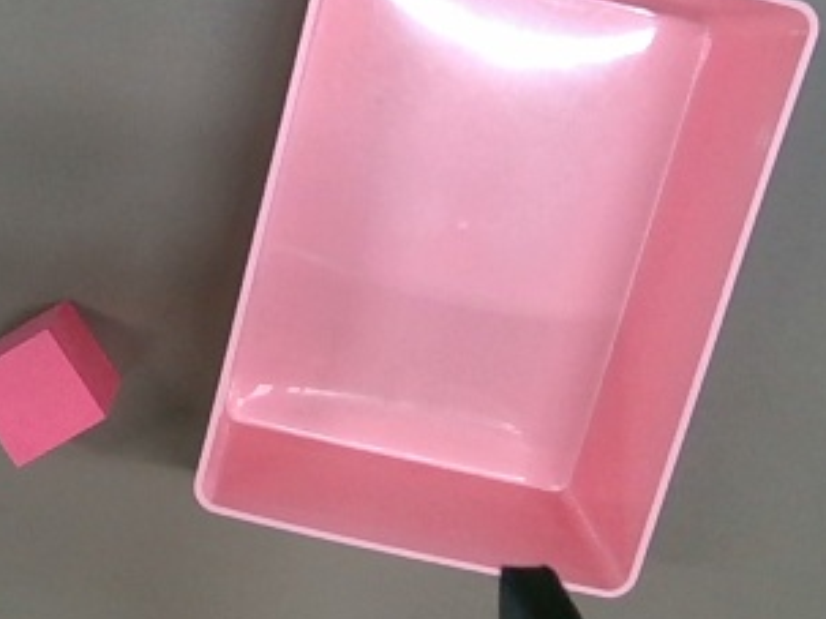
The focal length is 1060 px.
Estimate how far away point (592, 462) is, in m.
0.625
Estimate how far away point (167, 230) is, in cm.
62.2
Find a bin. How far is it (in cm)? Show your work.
Pixel: (500, 282)
Edge pixels: (262, 196), (726, 308)
Span in pixels = √((726 − 262)² + (308 − 196)²) = 477 px
Physical span ≈ 25.5 cm
Distance from the camera = focal length × physical span / span in pixels = 1060 × 25.5 / 477 = 56.7 cm
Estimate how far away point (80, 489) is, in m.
0.656
